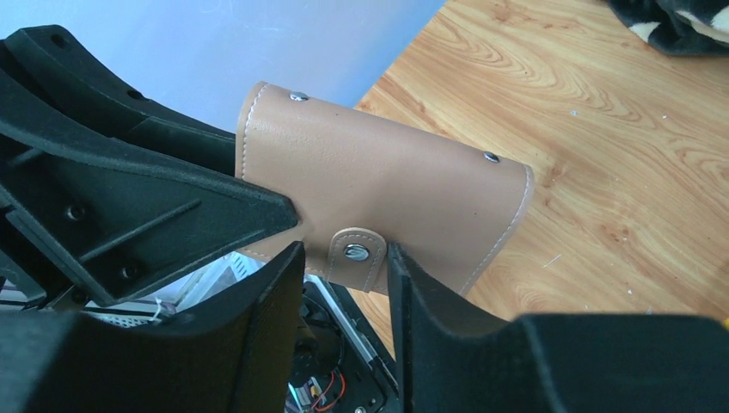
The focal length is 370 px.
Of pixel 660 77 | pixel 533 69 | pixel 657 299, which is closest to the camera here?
pixel 657 299

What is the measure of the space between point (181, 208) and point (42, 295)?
59 millimetres

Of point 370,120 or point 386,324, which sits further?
point 386,324

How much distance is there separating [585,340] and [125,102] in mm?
171

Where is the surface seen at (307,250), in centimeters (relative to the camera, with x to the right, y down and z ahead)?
(-2.2, 1.9, 15.0)

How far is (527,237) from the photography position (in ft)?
1.340

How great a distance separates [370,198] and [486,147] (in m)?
0.375

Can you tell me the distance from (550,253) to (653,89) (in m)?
0.204

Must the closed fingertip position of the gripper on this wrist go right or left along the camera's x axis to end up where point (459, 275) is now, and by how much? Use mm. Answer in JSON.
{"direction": "right", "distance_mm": 45}

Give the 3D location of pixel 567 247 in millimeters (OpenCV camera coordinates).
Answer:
(216, 45, 384)

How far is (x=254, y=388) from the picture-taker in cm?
7.7

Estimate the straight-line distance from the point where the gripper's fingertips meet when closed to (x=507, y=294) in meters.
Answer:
0.310

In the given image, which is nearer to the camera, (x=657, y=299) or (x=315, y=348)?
(x=657, y=299)

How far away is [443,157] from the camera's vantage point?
129 mm

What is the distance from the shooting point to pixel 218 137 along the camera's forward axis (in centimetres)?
15.0

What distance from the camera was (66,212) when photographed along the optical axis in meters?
0.131

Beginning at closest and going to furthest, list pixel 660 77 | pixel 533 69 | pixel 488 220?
pixel 488 220 < pixel 660 77 < pixel 533 69

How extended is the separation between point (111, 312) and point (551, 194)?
2.275 ft

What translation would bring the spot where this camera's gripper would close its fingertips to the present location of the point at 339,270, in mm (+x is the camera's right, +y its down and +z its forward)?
(-3, 8, 3)

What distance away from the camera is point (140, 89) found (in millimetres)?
465

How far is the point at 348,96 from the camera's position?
63.3cm

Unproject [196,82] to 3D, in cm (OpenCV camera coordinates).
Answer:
(-22.2, -16.5, 49.6)

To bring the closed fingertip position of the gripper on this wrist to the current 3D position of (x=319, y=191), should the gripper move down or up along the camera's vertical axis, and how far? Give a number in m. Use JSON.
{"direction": "up", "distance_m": 0.024}

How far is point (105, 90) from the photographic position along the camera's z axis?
5.72 inches

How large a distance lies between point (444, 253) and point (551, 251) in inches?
11.96

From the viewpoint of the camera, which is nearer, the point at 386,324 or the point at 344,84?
the point at 386,324

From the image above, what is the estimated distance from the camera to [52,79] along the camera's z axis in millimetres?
138
